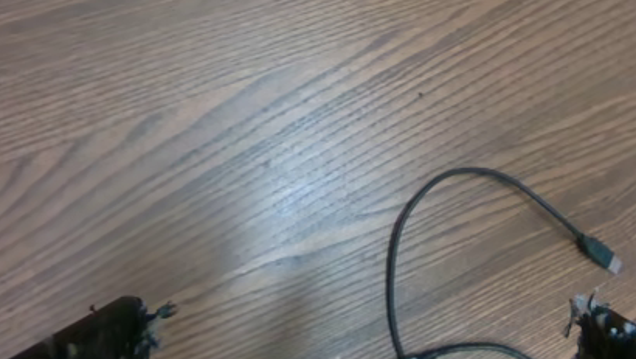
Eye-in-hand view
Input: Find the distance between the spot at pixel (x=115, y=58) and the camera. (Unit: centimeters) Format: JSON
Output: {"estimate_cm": 35.9}
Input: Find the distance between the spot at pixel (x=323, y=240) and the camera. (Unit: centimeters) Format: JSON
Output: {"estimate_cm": 36.3}
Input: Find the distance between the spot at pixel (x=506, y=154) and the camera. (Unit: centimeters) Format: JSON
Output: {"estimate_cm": 39.1}
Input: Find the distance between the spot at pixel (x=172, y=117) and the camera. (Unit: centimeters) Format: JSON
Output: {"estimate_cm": 35.9}
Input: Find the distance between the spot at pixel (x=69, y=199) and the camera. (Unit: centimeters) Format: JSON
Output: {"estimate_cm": 34.4}
